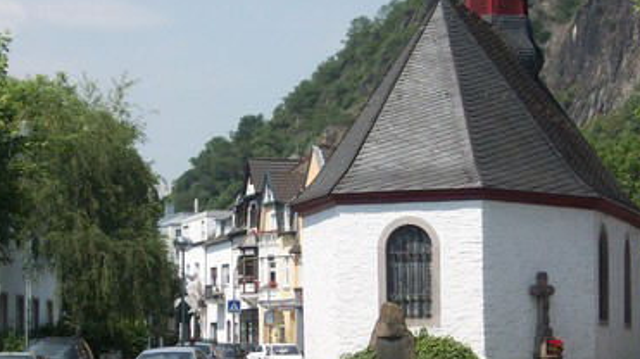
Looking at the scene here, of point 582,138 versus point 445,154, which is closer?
point 445,154

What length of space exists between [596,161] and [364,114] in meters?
9.26

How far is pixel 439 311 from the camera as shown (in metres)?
36.3

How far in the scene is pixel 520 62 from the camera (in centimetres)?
4575

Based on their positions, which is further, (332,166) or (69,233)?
(69,233)

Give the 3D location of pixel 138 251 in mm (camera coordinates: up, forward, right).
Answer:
(-2288, 50452, -5798)

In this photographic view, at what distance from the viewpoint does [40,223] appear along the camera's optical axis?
49.9 metres

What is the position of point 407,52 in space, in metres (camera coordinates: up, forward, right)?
(3.22, 39.71, 2.24)

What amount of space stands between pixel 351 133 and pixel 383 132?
323cm

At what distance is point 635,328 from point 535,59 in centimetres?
876

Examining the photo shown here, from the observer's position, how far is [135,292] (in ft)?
166

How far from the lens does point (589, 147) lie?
47.2 metres

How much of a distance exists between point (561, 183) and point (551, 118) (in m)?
5.51

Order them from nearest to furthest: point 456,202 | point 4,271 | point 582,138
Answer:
point 456,202, point 582,138, point 4,271

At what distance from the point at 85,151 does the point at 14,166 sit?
62.8 feet

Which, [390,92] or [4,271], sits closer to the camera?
[390,92]

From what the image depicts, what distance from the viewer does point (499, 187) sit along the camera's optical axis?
3628cm

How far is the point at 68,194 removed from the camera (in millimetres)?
50604

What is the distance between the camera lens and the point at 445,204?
3651 centimetres

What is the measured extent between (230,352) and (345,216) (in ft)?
76.8

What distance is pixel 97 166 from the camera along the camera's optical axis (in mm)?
50959

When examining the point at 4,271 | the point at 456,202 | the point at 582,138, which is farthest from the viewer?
the point at 4,271

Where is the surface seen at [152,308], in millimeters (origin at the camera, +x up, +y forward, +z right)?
(-4193, 51509, -5462)
